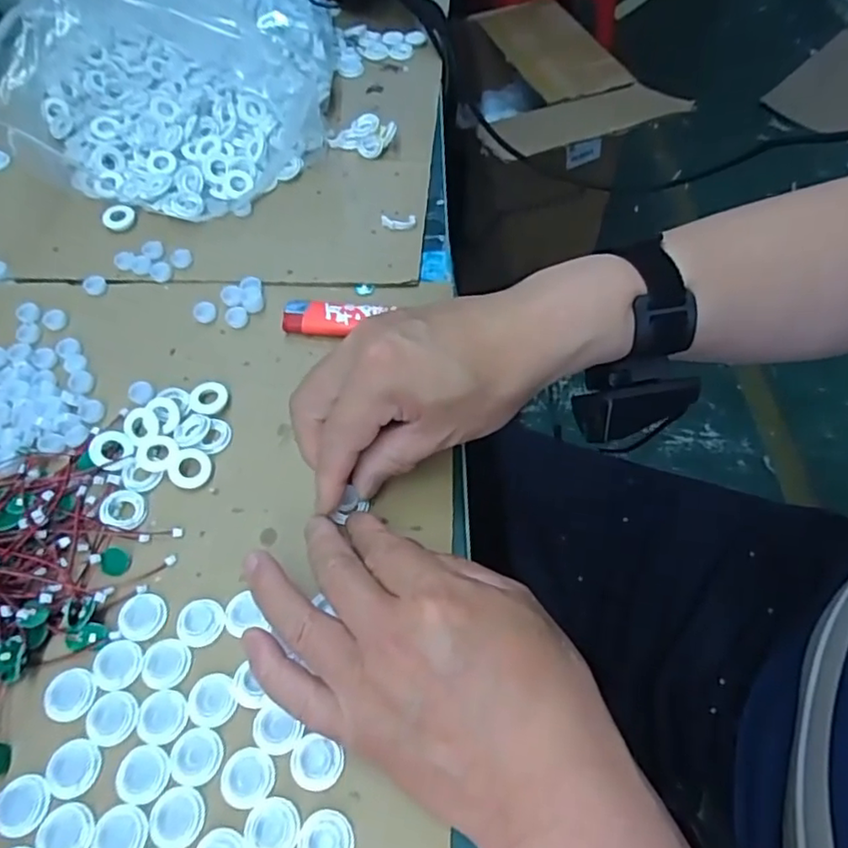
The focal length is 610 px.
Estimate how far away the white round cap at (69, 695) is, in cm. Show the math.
Edge pixels: (69, 669), (69, 722)
Real size ≈ 2.5 cm
Size in the image = 722 - 669 = 53 px
Distance = focal length × real size / size in the image = 610 × 2.5 / 53 = 28.8 cm
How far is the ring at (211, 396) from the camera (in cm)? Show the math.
Edge pixels: (189, 399), (229, 399)
Real size ≈ 2.4 cm
Size in the image = 229 - 189 = 40 px
Distance = focal length × real size / size in the image = 610 × 2.4 / 40 = 36.6 cm
